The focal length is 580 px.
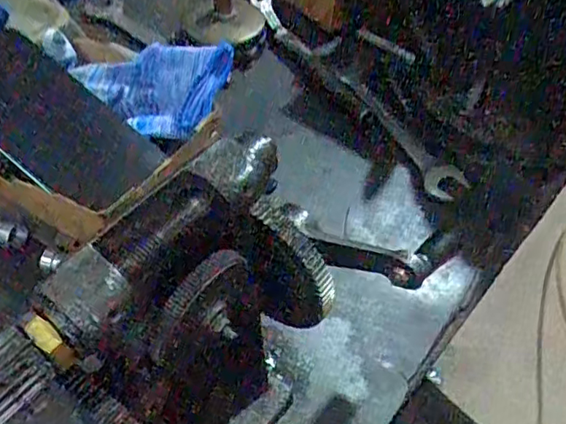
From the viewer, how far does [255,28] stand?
502mm

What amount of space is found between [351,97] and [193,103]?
18.4cm

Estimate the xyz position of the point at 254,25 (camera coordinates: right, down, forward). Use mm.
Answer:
(-25, -163, 502)

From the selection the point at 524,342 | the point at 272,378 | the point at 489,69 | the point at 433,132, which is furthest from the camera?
the point at 524,342

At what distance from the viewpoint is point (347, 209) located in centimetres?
42.6

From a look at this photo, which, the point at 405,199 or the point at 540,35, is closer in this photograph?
the point at 540,35

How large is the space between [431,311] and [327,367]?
0.276ft

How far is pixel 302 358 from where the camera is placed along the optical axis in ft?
1.13

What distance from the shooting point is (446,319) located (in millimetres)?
382

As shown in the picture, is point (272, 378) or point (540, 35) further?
point (272, 378)

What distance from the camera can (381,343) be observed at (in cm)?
36.4

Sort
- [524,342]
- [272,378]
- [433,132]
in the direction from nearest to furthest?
[272,378] → [433,132] → [524,342]

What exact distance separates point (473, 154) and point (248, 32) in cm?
21.8

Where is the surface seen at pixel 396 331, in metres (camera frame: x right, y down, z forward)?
(0.072, 0.076, 0.371)

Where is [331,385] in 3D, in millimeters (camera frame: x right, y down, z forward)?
(29, 103, 343)

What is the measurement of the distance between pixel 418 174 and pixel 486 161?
0.05m

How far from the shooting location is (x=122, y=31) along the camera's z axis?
0.54 m

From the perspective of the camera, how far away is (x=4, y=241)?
37.0cm

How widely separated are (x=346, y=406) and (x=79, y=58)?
0.32m

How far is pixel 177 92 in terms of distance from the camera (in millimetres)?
409

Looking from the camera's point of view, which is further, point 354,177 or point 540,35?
point 354,177

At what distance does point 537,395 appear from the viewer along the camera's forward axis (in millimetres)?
1028

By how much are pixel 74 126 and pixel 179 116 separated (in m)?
0.08
